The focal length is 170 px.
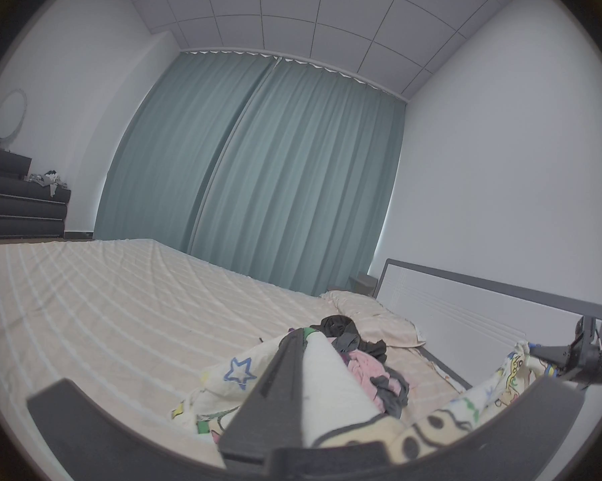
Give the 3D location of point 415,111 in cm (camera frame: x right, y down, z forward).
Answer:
(128.4, -145.9, 144.2)

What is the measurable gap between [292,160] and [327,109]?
0.744 m

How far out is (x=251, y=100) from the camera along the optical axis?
150.9cm

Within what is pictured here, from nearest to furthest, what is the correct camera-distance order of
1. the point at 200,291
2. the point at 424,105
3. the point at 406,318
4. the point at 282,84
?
the point at 200,291
the point at 406,318
the point at 424,105
the point at 282,84

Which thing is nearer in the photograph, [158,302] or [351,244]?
[158,302]

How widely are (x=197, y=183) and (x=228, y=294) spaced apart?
1214 millimetres

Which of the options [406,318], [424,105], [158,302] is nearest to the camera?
[158,302]

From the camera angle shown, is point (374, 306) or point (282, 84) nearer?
point (374, 306)

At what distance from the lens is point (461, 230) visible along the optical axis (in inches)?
28.72

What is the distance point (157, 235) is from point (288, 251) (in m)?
1.345

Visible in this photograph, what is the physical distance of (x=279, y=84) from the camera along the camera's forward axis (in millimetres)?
1535

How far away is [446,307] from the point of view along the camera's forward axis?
670mm

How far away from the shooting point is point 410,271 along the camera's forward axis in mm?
1038

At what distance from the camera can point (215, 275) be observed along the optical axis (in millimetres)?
1018

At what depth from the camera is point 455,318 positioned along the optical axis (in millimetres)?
597

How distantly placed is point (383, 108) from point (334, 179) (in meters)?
1.206

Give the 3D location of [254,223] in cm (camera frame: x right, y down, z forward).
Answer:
(-41.9, -15.5, 153.0)

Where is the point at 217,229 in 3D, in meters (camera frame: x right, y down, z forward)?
(-0.762, -0.100, 1.503)

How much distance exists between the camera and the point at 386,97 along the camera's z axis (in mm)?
1650

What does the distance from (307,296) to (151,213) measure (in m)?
1.736

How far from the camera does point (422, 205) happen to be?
113.0 cm

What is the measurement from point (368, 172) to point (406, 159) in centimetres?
42.2
